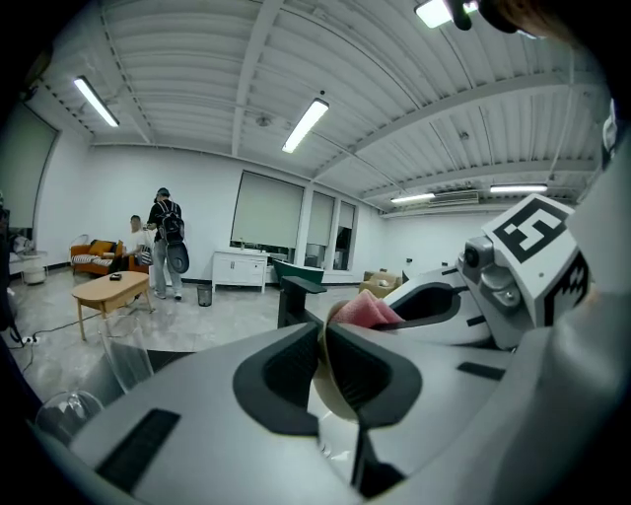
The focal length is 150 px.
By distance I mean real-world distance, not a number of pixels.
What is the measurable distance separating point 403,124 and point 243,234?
349.2cm

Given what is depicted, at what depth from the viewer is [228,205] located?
284.1cm

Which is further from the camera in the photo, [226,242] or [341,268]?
[341,268]

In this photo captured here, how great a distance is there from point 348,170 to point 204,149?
313.4cm

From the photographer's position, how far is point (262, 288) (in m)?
2.799

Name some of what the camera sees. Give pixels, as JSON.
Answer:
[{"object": "tan bowl", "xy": [333, 395]}]

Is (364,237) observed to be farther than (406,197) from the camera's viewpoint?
Yes

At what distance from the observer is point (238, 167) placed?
2848 mm

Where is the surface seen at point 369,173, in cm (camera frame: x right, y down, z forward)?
(119.0, -182.2, 313.0)

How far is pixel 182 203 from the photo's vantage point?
2.311 metres

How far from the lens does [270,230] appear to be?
342.0 cm

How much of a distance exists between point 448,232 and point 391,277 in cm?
249.7

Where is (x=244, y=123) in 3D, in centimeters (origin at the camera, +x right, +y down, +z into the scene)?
(-121.7, -210.5, 185.3)

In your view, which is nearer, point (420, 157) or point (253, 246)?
point (420, 157)

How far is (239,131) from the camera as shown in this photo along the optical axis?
1.872 m

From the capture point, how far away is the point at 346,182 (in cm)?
381.3

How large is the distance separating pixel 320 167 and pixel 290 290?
3590 millimetres

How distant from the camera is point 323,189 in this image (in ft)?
13.035
